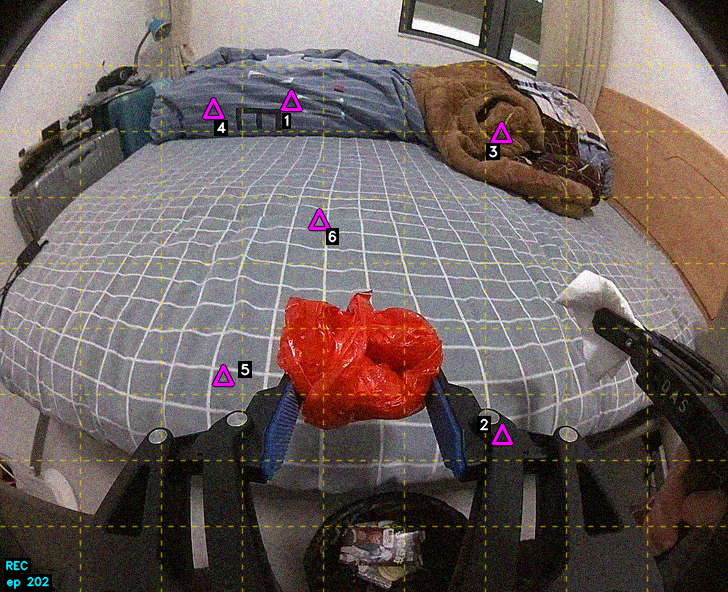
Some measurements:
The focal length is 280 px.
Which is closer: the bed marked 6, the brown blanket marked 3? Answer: the bed
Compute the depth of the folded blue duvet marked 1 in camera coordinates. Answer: roughly 68.0 centimeters
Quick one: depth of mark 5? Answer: roughly 21.1 centimeters
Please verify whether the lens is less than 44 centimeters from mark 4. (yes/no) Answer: no
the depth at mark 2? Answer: roughly 6.3 centimeters
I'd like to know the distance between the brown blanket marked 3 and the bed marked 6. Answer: roughly 64.3 centimeters
